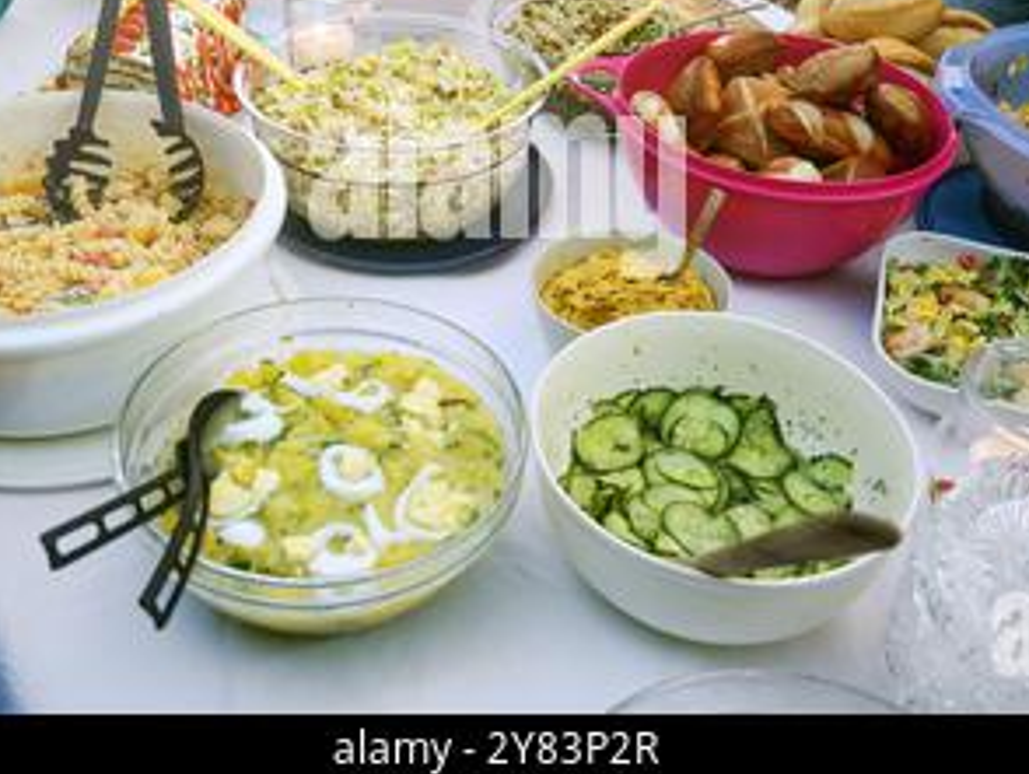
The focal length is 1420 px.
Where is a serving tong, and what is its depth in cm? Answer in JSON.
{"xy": [162, 50], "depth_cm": 100.4}
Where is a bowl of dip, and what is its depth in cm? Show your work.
Pixel: (337, 460)
Opposite edges: (117, 464), (523, 453)
Size in the image = sqrt((523 - 117)^2 + (464 - 453)^2) = 406 px
Real size: about 24.2 cm
Depth = focal length * real size / size in the image = 1420 * 24.2 / 406 = 84.6 cm
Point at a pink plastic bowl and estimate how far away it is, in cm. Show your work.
Pixel: (754, 201)
Opposite edges: (572, 82), (897, 222)
Size in the image = sqrt((897 - 572)^2 + (222 - 82)^2) = 354 px
Real size: about 26.7 cm
Depth = focal length * real size / size in the image = 1420 * 26.7 / 354 = 107.1 cm
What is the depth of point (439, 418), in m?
0.886
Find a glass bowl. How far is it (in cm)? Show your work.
Pixel: (292, 337)
Opposite edges: (138, 387), (505, 520)
Size in the image = sqrt((505 - 138)^2 + (520 - 387)^2) = 390 px
Real size: about 24.1 cm
Depth = focal length * real size / size in the image = 1420 * 24.1 / 390 = 87.7 cm
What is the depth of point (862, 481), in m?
0.876
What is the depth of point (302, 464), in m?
0.837
